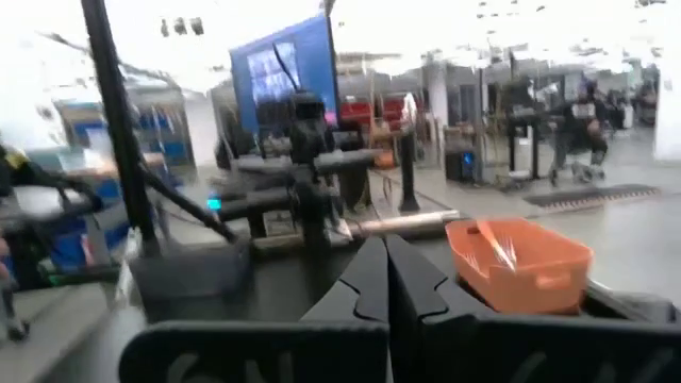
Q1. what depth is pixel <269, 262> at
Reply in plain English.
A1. Pixel <269, 262> has a depth from the camera of 737 mm.

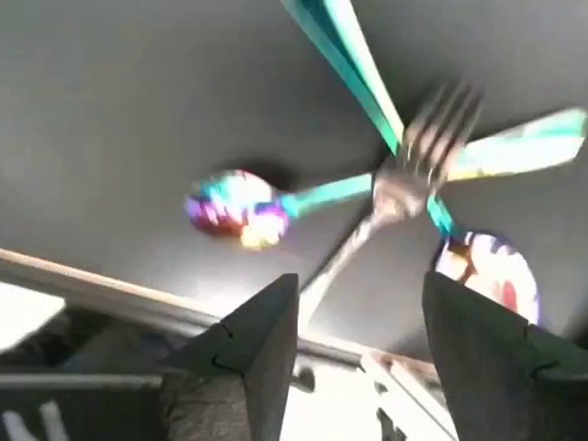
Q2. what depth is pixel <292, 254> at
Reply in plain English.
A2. Pixel <292, 254> has a depth from the camera of 205 mm.

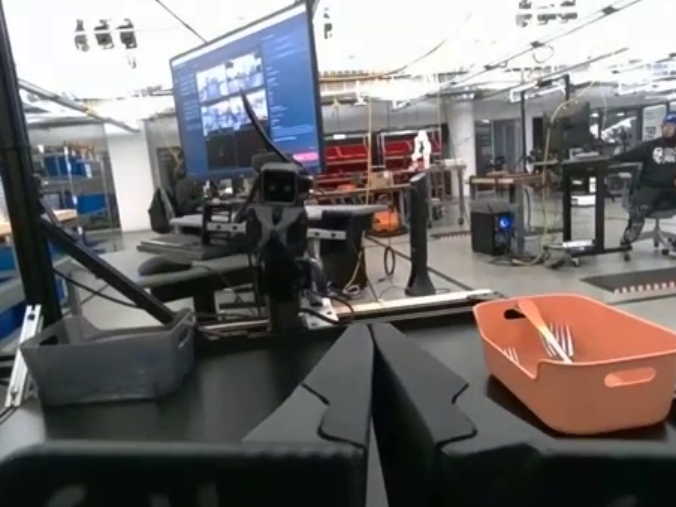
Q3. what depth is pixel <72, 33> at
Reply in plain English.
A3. Pixel <72, 33> has a depth from the camera of 4353 mm.

